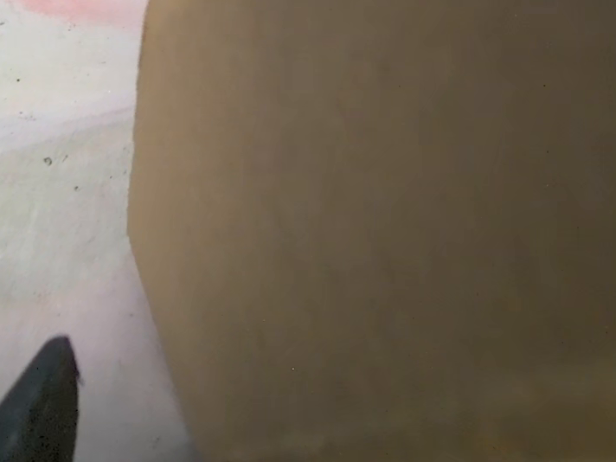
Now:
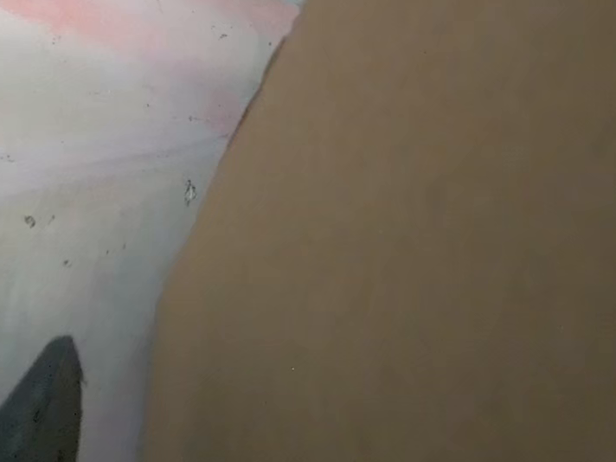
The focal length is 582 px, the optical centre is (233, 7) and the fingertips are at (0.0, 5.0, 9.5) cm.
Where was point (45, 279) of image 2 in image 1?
[59, 200]
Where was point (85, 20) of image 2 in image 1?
[96, 9]
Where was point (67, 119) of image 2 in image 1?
[80, 84]
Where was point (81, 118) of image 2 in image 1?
[91, 82]
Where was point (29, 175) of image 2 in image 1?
[48, 128]
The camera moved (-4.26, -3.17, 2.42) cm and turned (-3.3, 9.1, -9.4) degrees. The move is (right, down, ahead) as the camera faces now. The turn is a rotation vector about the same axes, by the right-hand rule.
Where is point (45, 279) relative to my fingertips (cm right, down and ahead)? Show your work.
Match in image 1: (59, 200)
Lens distortion: small
Without the rotation = (59, 200) rotated by (3.3, -9.1, 9.4) degrees = (-72, 135)
Parallax in y = 135 - 279 = -144 px
Pixels from centre = 135 - 7 = 128 px
Depth = (focal length · move down - pixels from centre · move ahead) / parallax = (582 · (-3.17) - 128 · 2.42) / (-144) = (-1844.94 - 309.76) / (-144) = -2154.7 / (-144) = 15.0 cm
Right of the camera ≈ -4.8 cm
Down from the camera ≈ 6.5 cm
Offset = (right, down, depth) - fingertips = (-4.8, 6.5, 15.0) - (0.0, 5.0, 9.5) = (-4.8, 1.5, 5.5) cm
Would the fingertips close on that exact spot? no
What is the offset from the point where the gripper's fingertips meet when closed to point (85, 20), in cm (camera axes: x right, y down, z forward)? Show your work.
Match in image 1: (96, 9)
Lens distortion: small
Without the rotation = (96, 9) rotated by (3.3, -9.1, 9.4) degrees = (-2, -57)
Parallax in x = -2 - 85 = -87 px
Pixels from centre = -2 - 233 = -235 px
Depth = (focal length · move right - pixels from centre · move ahead) / parallax = (582 · (-4.26) - (-235) · 2.42) / (-87) = (-2479.32 - (-568.7)) / (-87) = -1910.62 / (-87) = 22.0 cm
Right of the camera = (x - centre x) · depth / focal length = (85 - 233) · 22.0 / 582 = -5.6 cm
Down from the camera = (y - centre y) · depth / focal length = (20 - 7) · 22.0 / 582 = 0.5 cm
Offset = (right, down, depth) - fingertips = (-5.6, 0.5, 22.0) - (0.0, 5.0, 9.5) = (-5.6, -4.5, 12.5) cm
Would the fingertips close on that exact spot? no
